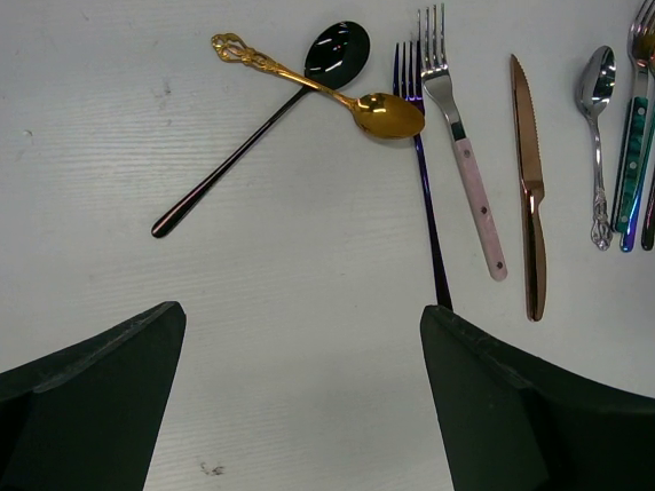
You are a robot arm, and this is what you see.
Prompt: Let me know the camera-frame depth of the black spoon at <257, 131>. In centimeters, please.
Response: around 32.6 cm

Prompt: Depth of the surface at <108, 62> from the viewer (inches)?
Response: around 12.1 in

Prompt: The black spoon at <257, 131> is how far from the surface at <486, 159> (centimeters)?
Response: around 18.1 cm

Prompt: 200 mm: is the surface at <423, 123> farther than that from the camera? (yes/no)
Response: yes

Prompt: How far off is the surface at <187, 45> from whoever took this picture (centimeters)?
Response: around 31.8 cm

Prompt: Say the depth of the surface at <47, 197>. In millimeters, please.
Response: around 296 mm

